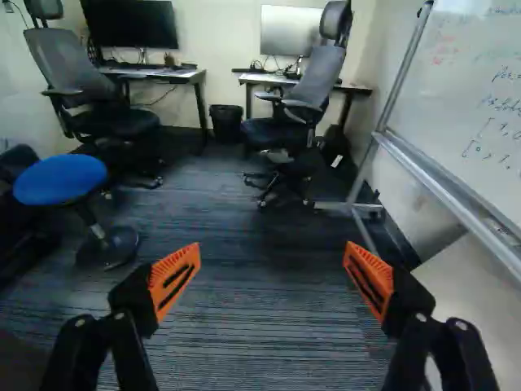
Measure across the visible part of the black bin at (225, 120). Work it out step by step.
Physical size ≈ 41.8 cm
Opposite edges: (224, 142), (226, 105)
Apparent size = √((226 - 224)² + (142 - 105)²) = 37 px
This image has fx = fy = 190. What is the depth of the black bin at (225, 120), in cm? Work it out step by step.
Depth = focal length × physical size / apparent size = 190 × 41.8 / 37 = 214.6 cm
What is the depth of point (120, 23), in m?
1.73
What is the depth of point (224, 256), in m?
1.20
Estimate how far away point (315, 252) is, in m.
1.26
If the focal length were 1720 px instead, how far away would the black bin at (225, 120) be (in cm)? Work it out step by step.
Depth = focal length × physical size / apparent size = 1720 × 41.8 / 37 = 1943.1 cm
